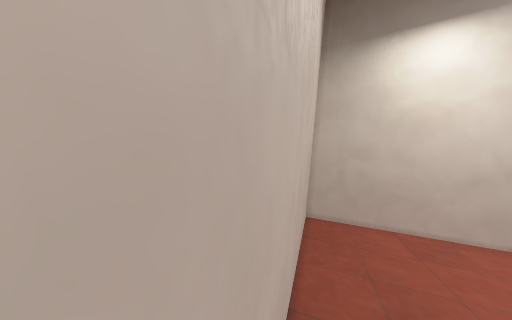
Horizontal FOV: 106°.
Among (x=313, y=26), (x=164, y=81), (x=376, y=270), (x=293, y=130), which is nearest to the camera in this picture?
(x=164, y=81)

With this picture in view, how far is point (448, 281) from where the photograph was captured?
100.6cm

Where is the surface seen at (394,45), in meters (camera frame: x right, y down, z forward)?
(1.190, -0.984, 1.667)

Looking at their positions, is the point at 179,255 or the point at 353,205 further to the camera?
the point at 353,205

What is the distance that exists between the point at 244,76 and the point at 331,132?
1846mm

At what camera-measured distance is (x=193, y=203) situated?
0.09m

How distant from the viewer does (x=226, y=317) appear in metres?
0.14

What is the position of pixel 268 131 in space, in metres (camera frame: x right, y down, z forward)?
(0.014, -0.031, 0.211)

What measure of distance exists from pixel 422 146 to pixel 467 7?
3.673 ft

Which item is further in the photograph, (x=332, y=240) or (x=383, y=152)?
(x=383, y=152)

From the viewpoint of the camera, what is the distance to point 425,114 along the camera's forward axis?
1.60 meters

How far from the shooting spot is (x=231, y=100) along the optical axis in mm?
118

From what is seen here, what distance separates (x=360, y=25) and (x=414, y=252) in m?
1.89

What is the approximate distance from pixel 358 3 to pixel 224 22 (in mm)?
2319

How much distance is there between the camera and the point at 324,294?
0.83m

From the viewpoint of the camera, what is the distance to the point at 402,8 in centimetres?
164.7

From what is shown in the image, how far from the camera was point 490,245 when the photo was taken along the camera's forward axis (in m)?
1.49

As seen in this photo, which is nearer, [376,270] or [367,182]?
[376,270]

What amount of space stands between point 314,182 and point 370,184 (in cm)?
47.8

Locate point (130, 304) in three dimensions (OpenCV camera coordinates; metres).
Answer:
(-0.040, 0.046, 0.062)

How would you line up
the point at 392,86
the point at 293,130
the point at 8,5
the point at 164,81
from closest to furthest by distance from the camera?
the point at 8,5 → the point at 164,81 → the point at 293,130 → the point at 392,86

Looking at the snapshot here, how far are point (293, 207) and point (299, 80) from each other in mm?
347

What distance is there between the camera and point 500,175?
146.8cm
